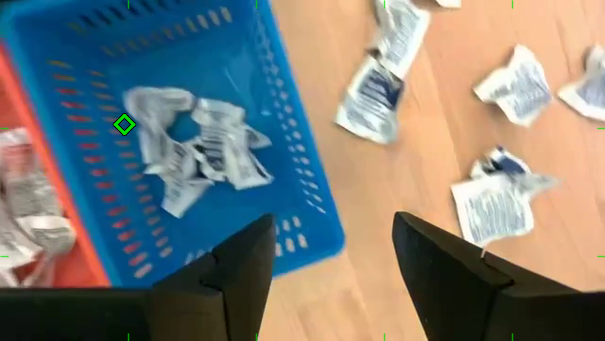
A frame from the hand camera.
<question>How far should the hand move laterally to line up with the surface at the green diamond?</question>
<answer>11.7 centimeters to the left</answer>
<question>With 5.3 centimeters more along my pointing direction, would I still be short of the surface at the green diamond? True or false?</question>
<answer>true</answer>
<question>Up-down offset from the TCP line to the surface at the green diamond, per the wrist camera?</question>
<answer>1.8 centimeters up</answer>
